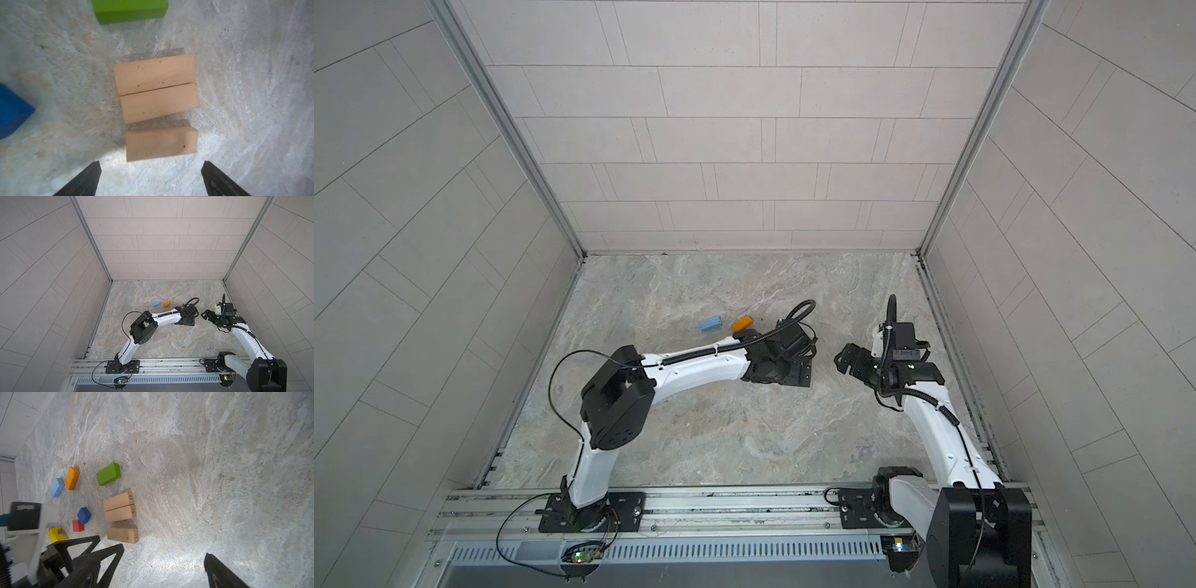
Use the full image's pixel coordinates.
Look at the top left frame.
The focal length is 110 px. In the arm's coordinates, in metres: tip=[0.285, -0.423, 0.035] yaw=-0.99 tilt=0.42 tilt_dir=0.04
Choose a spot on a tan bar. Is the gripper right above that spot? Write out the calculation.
Tan bar: pixel (161, 143)
Where the gripper would land: (147, 158)
Gap right in the picture ≈ 0.015 m
Gap up in the picture ≈ 0.013 m
Picture right, in the arm's axes = (cos(yaw), sin(yaw)) = (cos(-0.99), sin(-0.99)) = (0.549, -0.836)
Picture up, in the arm's axes = (-sin(yaw), cos(yaw)) = (0.836, 0.549)
Move = gap right · picture right + gap up · picture up = 0.015 · (0.549, -0.836) + 0.013 · (0.836, 0.549) = (0.019, -0.005) m
Target = tip + move = (0.285, -0.423) + (0.019, -0.005) = (0.304, -0.428) m
Distance to move = √(0.019² + (-0.005)²) = 0.01965 m
Lined up (within 0.02 m)? 0.01965 < 0.02, so yes
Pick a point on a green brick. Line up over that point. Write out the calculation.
Green brick: pixel (129, 11)
Where the gripper would land: (147, 158)
Gap right in the picture ≈ -0.014 m
Gap up in the picture ≈ 0.121 m
Picture right, in the arm's axes = (cos(yaw), sin(yaw)) = (cos(-0.99), sin(-0.99)) = (0.549, -0.836)
Picture up, in the arm's axes = (-sin(yaw), cos(yaw)) = (0.836, 0.549)
Move = gap right · picture right + gap up · picture up = -0.014 · (0.549, -0.836) + 0.121 · (0.836, 0.549) = (0.093, 0.078) m
Target = tip + move = (0.285, -0.423) + (0.093, 0.078) = (0.378, -0.345) m
Distance to move = √(0.093² + 0.078²) = 0.121 m
Lined up already (within 0.02 m)? 0.121 ≥ 0.02, so no
